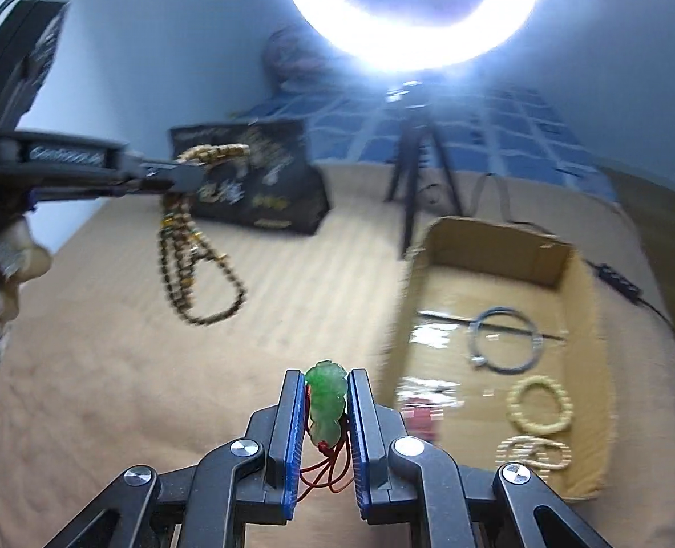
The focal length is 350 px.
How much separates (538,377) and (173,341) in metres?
0.360

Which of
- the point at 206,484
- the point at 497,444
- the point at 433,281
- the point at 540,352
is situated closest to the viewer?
the point at 206,484

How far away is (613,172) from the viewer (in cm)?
127.3

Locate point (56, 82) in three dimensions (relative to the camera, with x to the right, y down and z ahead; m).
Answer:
(-0.512, -0.365, 0.418)

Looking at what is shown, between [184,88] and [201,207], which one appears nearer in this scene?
[201,207]

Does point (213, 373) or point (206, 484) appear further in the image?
point (213, 373)

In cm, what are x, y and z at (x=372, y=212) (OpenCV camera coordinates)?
(4.9, -8.6, 48.6)

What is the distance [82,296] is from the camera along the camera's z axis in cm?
40.5

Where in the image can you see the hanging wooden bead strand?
(194, 263)

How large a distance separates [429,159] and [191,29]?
0.711 m

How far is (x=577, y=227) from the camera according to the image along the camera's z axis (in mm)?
434

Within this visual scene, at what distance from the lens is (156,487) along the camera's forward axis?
58mm

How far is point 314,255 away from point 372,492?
36.9cm

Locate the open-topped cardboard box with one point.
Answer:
[584,311]

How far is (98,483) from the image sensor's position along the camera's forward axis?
220 mm

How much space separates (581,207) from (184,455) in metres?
0.636

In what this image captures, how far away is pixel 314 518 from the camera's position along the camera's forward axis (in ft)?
0.681

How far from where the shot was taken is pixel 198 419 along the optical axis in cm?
27.2

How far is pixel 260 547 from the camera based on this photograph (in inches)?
7.53
